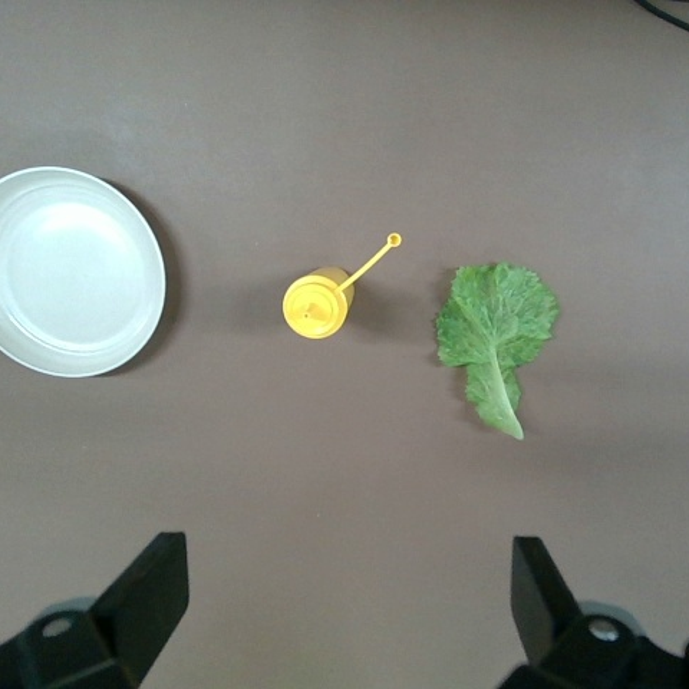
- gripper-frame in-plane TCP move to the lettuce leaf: Right: 11.4 cm, up: 3.9 cm
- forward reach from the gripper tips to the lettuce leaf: 38.0 cm
